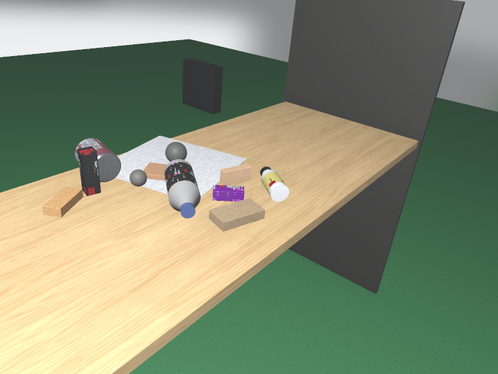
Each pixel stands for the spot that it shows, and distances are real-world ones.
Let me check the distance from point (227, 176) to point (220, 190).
roughly 7.8 centimeters
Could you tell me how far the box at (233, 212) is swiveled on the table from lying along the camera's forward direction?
roughly 52°
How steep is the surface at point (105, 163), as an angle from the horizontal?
roughly 90°
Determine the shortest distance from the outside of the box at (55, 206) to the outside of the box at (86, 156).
roughly 0.8 centimeters
